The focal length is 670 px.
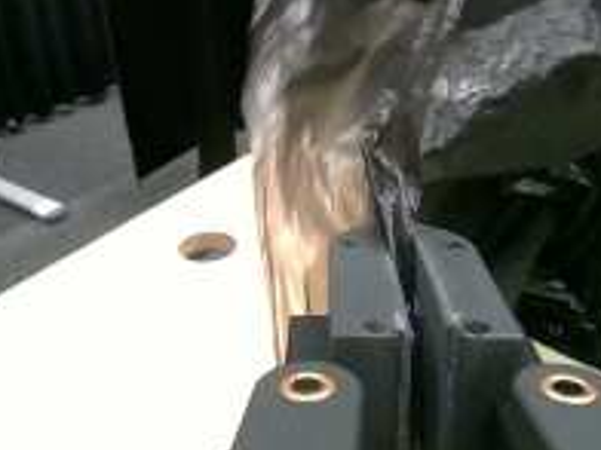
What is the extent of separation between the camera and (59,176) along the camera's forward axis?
221.1cm

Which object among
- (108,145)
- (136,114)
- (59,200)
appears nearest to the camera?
(136,114)

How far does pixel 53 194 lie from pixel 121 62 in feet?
2.14

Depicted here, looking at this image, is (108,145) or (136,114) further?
(108,145)

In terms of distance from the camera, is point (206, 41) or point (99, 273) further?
point (206, 41)

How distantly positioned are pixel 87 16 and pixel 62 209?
41.60 inches

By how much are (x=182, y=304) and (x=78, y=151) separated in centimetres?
203.6

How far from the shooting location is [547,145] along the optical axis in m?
0.12

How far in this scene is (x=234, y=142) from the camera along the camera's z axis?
75.90 inches

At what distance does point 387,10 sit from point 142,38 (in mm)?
1617

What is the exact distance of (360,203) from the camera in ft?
0.42

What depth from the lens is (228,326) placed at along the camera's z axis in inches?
18.58

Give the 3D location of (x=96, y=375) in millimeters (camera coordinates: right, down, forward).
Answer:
(-130, 96, 433)

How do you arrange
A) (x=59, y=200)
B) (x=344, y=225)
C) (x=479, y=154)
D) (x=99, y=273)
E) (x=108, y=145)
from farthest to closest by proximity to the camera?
1. (x=108, y=145)
2. (x=59, y=200)
3. (x=99, y=273)
4. (x=344, y=225)
5. (x=479, y=154)

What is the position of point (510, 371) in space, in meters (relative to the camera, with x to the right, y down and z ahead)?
(0.024, 0.017, 0.075)

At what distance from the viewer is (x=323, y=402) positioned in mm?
67

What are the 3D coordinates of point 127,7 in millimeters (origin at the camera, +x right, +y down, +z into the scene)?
(-401, -507, 1579)

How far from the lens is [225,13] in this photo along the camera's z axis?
1.74 m

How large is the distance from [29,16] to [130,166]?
2.384 feet

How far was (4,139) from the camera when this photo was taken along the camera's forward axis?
2486mm

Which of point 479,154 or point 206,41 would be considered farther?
point 206,41

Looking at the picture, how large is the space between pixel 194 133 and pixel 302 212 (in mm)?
1780

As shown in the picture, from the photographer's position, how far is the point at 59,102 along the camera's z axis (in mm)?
2705
